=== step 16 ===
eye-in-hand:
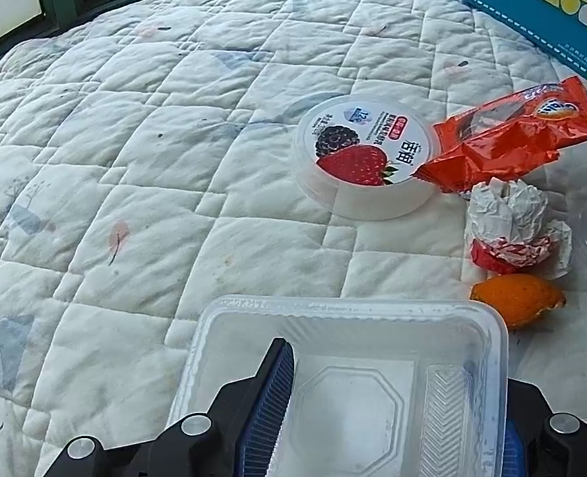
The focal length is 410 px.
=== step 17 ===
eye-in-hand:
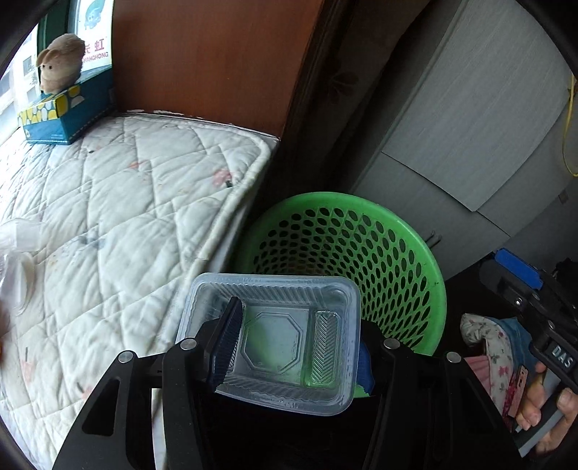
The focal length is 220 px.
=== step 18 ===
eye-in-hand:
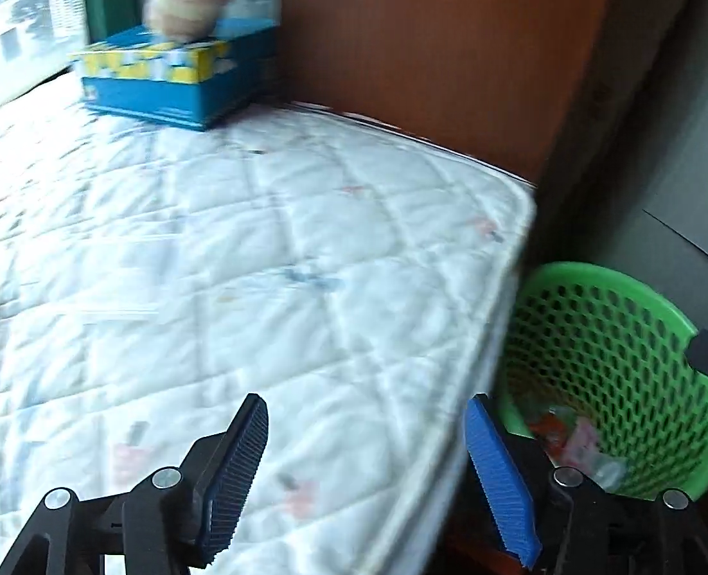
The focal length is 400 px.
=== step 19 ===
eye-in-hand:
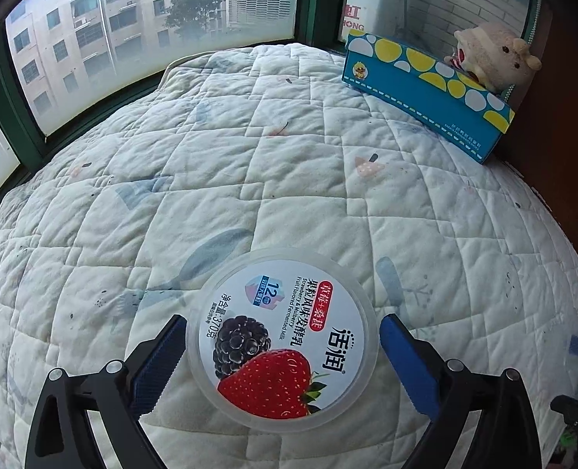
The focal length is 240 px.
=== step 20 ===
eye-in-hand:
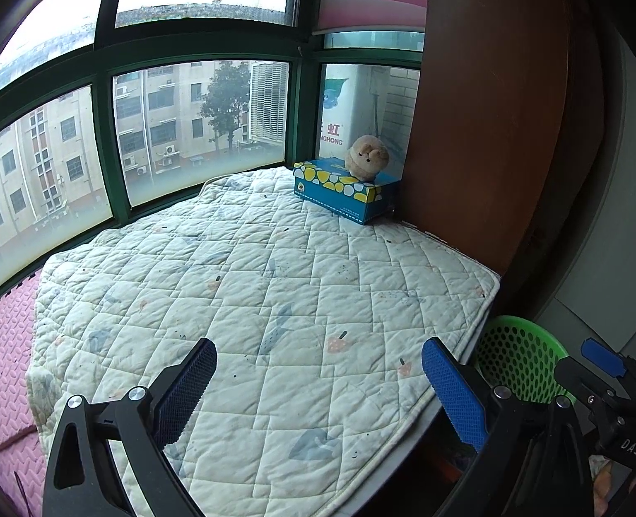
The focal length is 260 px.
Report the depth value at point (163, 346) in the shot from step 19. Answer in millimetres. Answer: Roughly 79 millimetres.
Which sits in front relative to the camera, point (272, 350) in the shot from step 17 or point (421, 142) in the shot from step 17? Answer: That's point (272, 350) in the shot from step 17.
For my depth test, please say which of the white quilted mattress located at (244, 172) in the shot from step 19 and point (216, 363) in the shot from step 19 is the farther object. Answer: The white quilted mattress located at (244, 172) in the shot from step 19 sits farther back.
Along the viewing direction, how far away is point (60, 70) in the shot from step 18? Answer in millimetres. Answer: Roughly 483 millimetres.
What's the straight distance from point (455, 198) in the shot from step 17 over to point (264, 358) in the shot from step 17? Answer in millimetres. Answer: Estimated: 637 millimetres.
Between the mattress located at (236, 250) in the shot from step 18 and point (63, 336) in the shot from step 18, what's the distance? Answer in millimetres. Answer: About 132 millimetres apart.
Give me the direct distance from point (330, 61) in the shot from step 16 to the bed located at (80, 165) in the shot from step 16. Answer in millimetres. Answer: Around 209 millimetres.
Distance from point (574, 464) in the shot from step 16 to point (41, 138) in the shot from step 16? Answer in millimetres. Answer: They're about 350 millimetres apart.
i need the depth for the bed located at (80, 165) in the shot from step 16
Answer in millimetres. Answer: About 249 millimetres from the camera.
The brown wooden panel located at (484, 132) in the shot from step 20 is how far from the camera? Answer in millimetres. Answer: Roughly 356 millimetres.
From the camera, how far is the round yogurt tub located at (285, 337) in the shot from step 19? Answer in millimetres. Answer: Roughly 95 millimetres from the viewpoint.
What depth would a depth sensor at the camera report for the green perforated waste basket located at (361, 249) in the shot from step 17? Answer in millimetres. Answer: Around 369 millimetres.
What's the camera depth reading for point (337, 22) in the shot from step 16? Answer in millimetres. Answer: It's roughly 354 millimetres from the lens.
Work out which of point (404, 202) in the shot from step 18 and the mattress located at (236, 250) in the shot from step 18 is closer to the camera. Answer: It looks like the mattress located at (236, 250) in the shot from step 18 is nearer.
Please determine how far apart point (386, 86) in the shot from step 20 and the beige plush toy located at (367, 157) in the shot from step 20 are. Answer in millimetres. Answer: Close to 806 millimetres.
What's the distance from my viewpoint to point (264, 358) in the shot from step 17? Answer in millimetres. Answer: Point (264, 358) in the shot from step 17 sits about 117 millimetres away.
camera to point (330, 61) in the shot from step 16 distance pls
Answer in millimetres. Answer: Looks like 312 millimetres.
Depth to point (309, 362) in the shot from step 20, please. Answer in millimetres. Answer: Looks like 281 millimetres.
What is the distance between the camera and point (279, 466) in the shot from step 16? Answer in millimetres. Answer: I'd estimate 116 millimetres.
